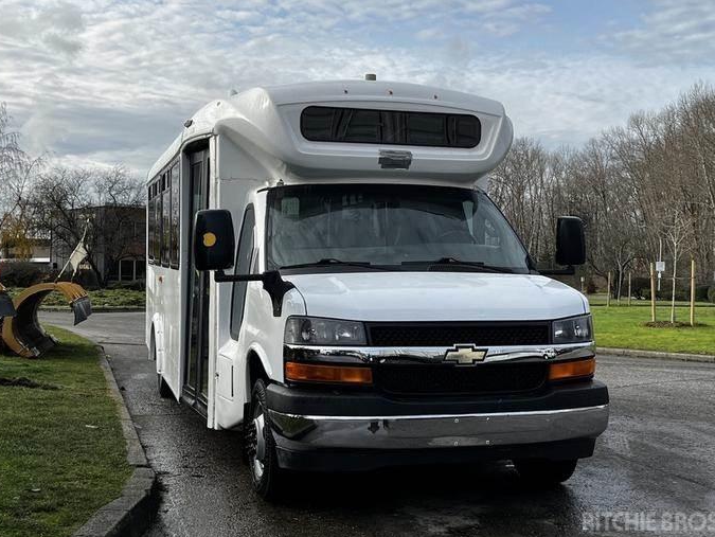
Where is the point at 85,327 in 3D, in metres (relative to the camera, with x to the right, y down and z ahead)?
(-7.48, 1.63, 25.03)

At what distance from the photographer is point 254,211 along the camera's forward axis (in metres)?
6.82

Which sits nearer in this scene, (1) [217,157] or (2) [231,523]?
(2) [231,523]

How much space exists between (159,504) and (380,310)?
7.25 feet

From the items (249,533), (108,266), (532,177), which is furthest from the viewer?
(532,177)

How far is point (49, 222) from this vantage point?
5584 centimetres

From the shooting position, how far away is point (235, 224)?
23.7 ft

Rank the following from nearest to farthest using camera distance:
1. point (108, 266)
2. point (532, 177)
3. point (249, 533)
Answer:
point (249, 533) → point (108, 266) → point (532, 177)

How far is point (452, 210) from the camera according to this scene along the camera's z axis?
684cm

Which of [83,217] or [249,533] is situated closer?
[249,533]

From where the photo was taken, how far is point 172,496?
6.49 meters

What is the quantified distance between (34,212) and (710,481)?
2076 inches

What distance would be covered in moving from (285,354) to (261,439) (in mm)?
815

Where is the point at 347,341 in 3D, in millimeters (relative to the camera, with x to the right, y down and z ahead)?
(-56, 429, 5345)

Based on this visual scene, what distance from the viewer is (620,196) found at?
70.5m

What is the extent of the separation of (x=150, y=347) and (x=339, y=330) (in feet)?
23.5

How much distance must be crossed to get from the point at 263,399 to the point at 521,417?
1.65 metres

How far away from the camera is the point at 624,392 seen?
12249 mm

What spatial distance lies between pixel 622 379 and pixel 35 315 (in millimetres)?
9876

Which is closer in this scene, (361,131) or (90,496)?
(90,496)

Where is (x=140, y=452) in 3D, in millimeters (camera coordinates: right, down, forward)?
(-1733, 1471, 7277)

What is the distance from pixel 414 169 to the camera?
6802 mm

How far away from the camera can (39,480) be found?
19.9 ft
